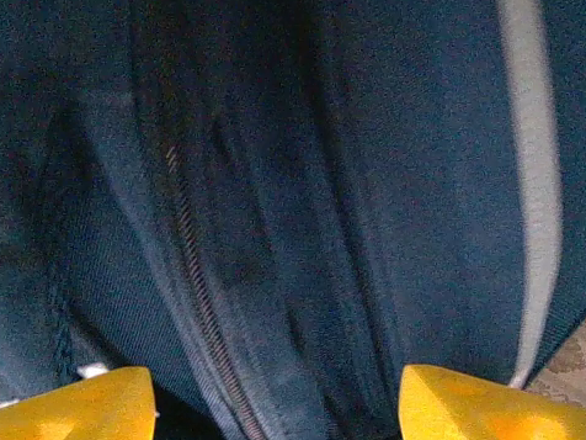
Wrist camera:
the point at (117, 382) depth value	8.1cm.
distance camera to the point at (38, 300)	12.8cm.
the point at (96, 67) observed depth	11.5cm.
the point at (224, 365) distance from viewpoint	13.1cm.
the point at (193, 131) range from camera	11.8cm.
